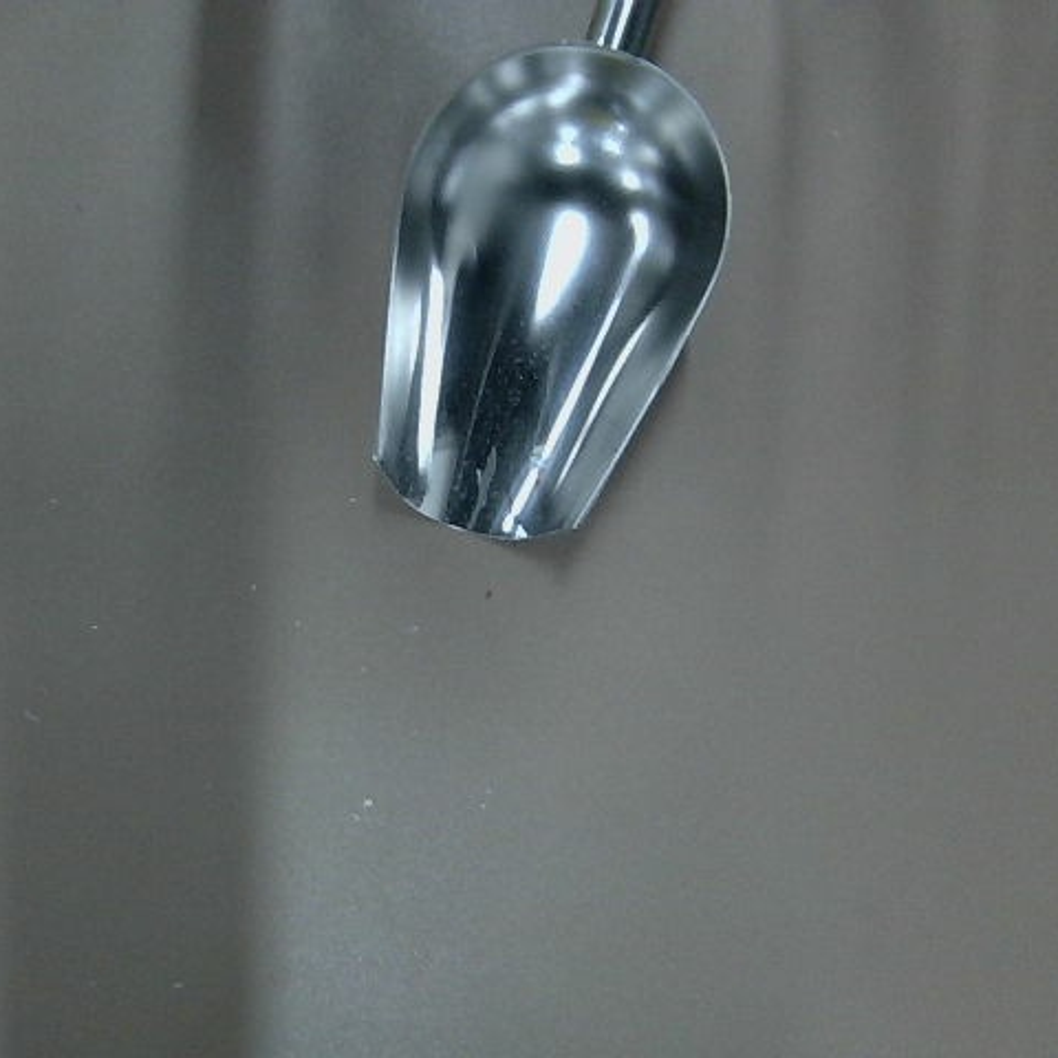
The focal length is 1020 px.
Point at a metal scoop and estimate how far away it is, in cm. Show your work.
Position in the image: (563, 221)
Edges: (397, 239), (708, 290)
Span in the image = √((708 - 397)² + (290 - 239)²) = 315 px
Real span ≈ 9.6 cm
Distance = focal length · real span / span in the image = 1020 · 9.6 / 315 = 31.1 cm
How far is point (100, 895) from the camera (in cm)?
33.7
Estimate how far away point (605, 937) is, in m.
0.342
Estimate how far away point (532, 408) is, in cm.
31.7
